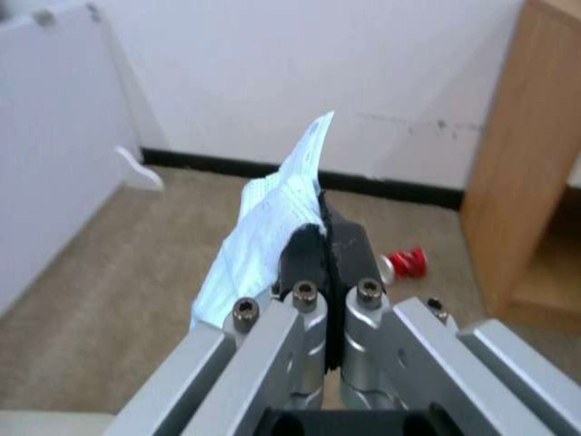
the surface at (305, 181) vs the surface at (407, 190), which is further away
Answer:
The surface at (407, 190).
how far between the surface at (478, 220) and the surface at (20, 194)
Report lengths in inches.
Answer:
43.5 inches.
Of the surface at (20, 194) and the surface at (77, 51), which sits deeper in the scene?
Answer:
The surface at (77, 51).
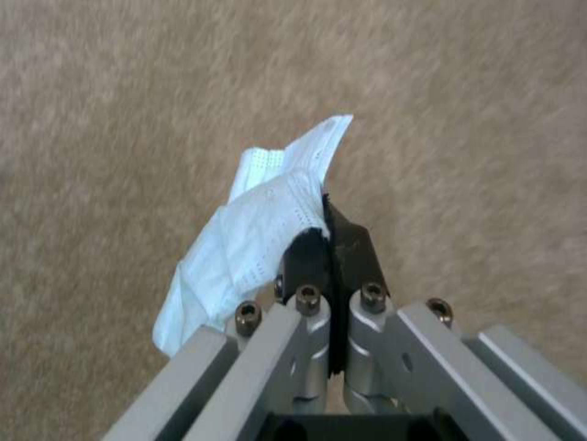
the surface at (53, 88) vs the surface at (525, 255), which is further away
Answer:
The surface at (53, 88).
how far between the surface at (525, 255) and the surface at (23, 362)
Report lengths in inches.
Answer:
14.8 inches.
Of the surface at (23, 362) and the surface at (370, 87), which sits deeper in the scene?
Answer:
The surface at (370, 87).
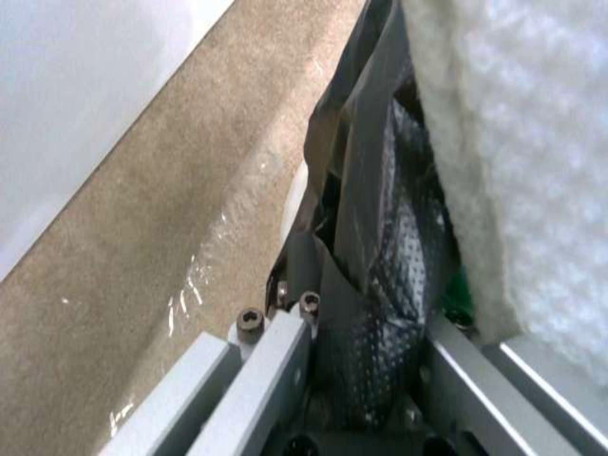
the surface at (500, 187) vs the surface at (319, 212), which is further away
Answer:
The surface at (319, 212).
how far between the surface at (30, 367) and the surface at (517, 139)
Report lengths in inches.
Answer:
17.0 inches.
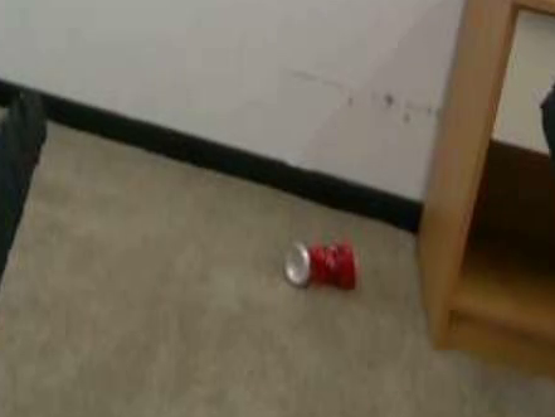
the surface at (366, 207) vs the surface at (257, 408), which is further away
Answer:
The surface at (366, 207).
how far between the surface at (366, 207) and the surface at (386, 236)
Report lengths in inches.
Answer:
2.5 inches.
